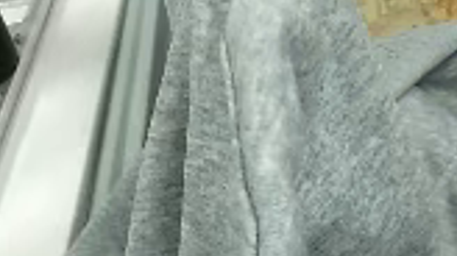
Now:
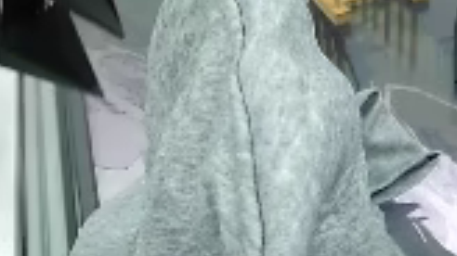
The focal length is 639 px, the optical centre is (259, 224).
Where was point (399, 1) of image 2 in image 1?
out of view
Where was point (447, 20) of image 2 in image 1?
out of view
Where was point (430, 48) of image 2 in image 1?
out of view
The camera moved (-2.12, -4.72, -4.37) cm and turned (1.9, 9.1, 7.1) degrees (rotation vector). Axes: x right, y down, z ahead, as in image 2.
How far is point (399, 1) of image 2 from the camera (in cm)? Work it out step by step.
In image 1: out of view, so can't triangulate
Depth ≈ 85.3 cm
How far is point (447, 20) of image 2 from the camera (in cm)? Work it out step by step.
In image 1: out of view, so can't triangulate
Depth ≈ 80.1 cm
